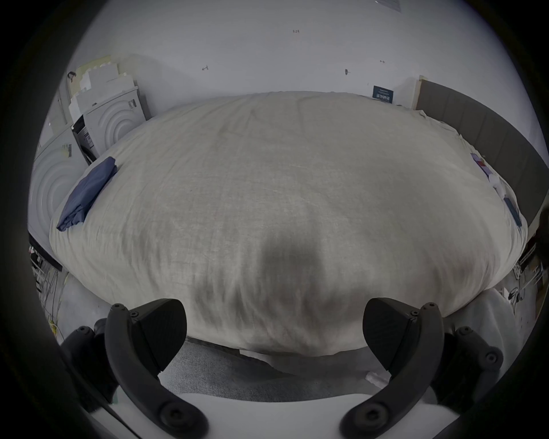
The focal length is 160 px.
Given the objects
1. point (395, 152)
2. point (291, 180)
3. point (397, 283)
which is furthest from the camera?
point (395, 152)

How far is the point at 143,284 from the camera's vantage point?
0.410 ft

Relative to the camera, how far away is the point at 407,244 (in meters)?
0.126

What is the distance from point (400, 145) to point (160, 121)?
0.943 meters

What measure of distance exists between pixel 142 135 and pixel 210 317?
722mm

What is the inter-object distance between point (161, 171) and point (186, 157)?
0.051 metres

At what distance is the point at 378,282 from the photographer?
0.111 metres

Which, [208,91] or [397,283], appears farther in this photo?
[208,91]

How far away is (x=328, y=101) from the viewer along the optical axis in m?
0.511

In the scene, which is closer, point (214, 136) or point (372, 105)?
point (214, 136)

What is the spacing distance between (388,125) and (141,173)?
64.1 centimetres

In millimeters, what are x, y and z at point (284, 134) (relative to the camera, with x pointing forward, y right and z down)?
(277, 19, -161)

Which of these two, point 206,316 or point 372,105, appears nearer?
point 206,316

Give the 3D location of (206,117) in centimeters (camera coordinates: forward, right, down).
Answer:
(42.0, -22.0, -32.7)

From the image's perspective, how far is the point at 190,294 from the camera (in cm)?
12.1

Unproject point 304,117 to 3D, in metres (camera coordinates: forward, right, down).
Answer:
(0.342, 0.072, -0.249)

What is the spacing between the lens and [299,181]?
0.615ft

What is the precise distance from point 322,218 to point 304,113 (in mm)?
354

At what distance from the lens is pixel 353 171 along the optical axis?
19.9 cm

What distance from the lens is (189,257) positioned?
13.5cm

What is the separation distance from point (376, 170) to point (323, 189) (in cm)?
10.4

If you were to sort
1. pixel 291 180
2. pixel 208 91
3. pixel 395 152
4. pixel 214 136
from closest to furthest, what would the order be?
pixel 291 180
pixel 395 152
pixel 214 136
pixel 208 91

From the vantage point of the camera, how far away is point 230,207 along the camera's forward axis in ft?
0.546
